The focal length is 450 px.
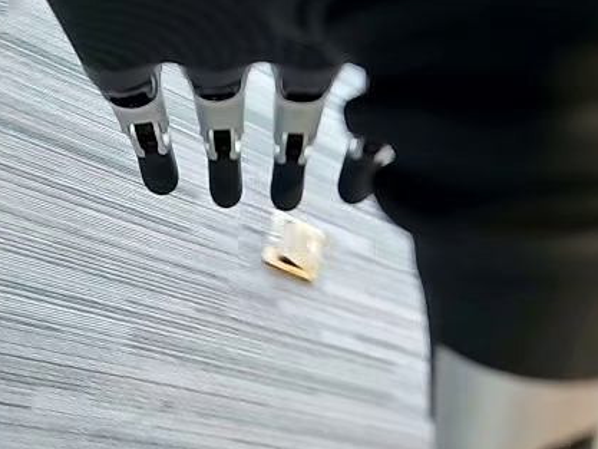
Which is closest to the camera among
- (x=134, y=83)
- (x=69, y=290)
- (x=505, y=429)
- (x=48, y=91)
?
(x=505, y=429)

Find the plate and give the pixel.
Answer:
(294, 248)

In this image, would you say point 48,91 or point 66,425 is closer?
point 66,425

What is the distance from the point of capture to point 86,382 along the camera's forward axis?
57.2 centimetres

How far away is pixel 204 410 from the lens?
0.634 m

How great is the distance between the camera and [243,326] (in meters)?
0.705

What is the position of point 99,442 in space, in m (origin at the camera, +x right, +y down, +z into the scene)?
(-0.260, 0.284, 0.557)

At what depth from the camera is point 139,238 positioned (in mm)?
669

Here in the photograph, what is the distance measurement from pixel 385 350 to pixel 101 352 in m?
0.499

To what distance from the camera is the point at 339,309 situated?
2.646ft

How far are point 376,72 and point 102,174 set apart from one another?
69.0 cm

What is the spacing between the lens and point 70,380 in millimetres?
564

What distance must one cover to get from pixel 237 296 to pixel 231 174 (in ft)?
1.762

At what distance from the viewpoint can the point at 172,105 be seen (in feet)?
2.521

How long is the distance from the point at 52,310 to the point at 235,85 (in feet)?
1.825

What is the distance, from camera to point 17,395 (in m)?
0.530

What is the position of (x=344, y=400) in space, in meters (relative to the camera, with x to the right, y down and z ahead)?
(0.080, 0.309, 0.757)
